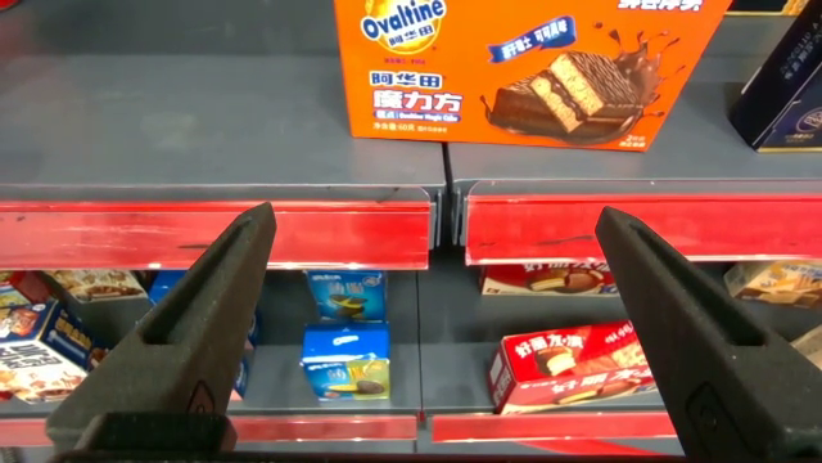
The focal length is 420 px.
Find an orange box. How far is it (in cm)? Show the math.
Position in the image: (522, 71)
Edges: (343, 75), (690, 75)
Apparent size = 690 − 343 = 347 px
Physical size ≈ 17.1 cm
Depth = focal length × physical size / apparent size = 420 × 17.1 / 347 = 20.7 cm
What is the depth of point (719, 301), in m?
0.09
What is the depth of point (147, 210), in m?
0.22
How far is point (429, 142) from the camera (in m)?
0.25
